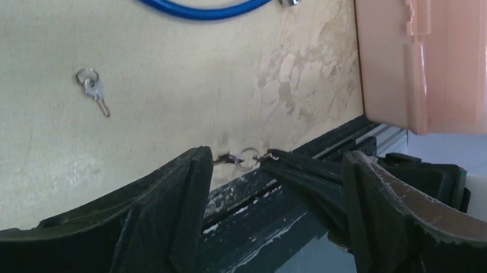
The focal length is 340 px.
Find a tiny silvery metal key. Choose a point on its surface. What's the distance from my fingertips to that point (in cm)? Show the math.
Where the fingertips would meet: at (276, 155), depth ≈ 14.8 cm
Tiny silvery metal key: at (88, 77), depth ≈ 25.5 cm
Forward = object depth - fingertip depth = 25.5 - 14.8 = 10.7 cm
Right of the fingertips ≈ -14.8 cm
Down from the fingertips ≈ -4.1 cm
Total distance = √(forward² + right² + down²) = √(10.7² + (-14.8)² + (-4.1)²) = 18.7 cm
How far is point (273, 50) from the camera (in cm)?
42.6
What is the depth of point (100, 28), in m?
0.260
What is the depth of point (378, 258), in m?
0.089
